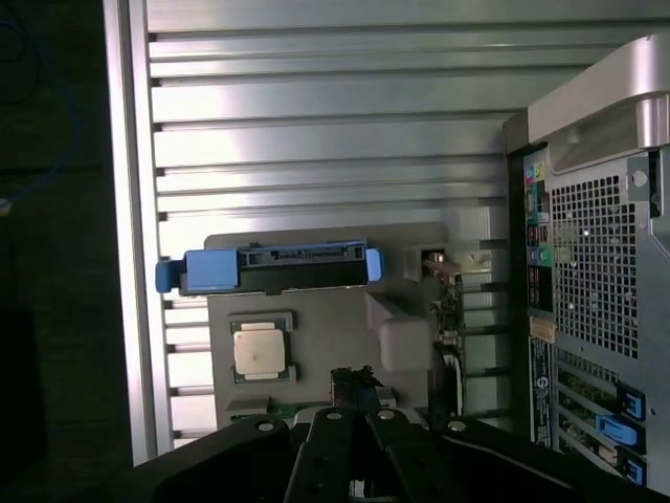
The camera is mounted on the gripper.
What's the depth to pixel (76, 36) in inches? 46.1
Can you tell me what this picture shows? A robot's black gripper is above a grey tray holding computer parts, including a processor chip and a drive in a blue caddy, with an open-sided computer case on the right.
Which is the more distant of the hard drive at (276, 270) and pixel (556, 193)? pixel (556, 193)
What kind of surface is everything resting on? It's a silvery metal surface with long parallel grooves.
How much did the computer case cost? I can't tell its price from the photo.
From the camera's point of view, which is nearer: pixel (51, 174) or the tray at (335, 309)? tray at (335, 309)
